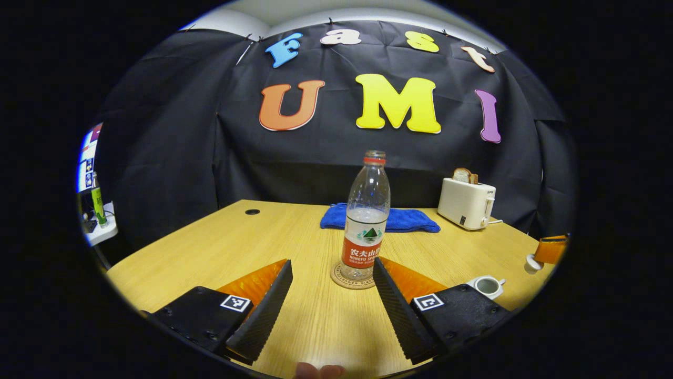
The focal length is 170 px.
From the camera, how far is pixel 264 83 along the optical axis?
59.1cm

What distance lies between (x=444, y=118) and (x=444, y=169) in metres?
0.231

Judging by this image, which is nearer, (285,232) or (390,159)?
(285,232)

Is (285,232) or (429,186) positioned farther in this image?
(429,186)

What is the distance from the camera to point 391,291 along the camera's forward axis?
88 mm

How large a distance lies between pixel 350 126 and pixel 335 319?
60.6 centimetres

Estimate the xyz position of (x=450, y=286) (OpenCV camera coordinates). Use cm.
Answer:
(18.7, 17.2, 18.3)

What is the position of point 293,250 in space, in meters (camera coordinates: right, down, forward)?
(-0.083, 0.130, 0.311)

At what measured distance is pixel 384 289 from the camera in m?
0.102

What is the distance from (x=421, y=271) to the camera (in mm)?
238

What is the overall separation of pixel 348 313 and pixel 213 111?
986 mm

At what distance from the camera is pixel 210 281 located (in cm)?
17.1

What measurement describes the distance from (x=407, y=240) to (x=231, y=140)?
818 mm

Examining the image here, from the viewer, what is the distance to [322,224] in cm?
43.2

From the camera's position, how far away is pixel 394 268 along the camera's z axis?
0.119 m

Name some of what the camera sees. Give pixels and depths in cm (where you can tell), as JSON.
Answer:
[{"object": "small white teapot", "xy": [488, 286]}, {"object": "light wooden table", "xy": [295, 237], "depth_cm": 36.8}, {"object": "round coaster", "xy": [349, 283], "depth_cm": 21.8}]

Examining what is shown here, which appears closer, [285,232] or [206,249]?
[206,249]

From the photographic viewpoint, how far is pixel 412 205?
599mm
